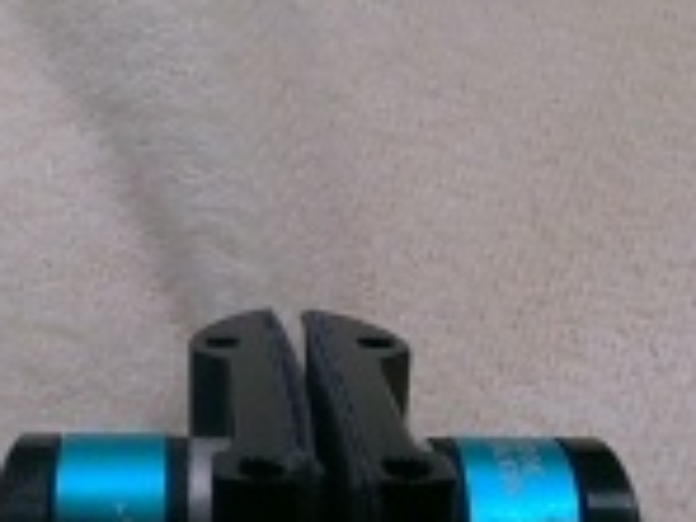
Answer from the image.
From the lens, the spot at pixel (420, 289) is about 13.7 centimeters away.
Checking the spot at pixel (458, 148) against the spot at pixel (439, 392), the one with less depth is the spot at pixel (439, 392).
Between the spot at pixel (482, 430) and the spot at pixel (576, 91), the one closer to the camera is the spot at pixel (482, 430).
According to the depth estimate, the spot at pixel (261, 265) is 13.2 centimeters from the camera.
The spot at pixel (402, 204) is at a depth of 14.4 centimeters.
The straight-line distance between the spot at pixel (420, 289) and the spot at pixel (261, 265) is 2.1 centimeters.
